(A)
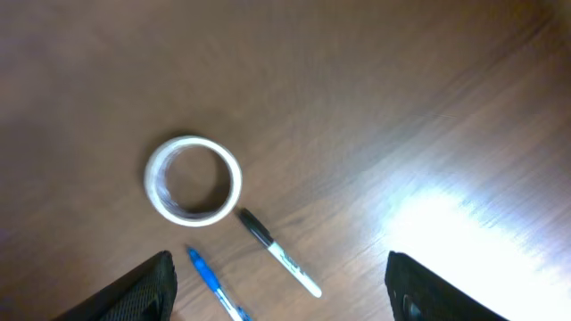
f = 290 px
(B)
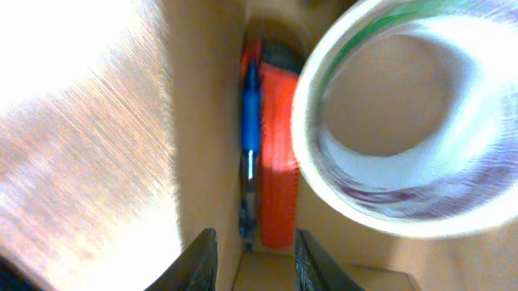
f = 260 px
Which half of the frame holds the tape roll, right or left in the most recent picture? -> right
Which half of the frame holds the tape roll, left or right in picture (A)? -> left
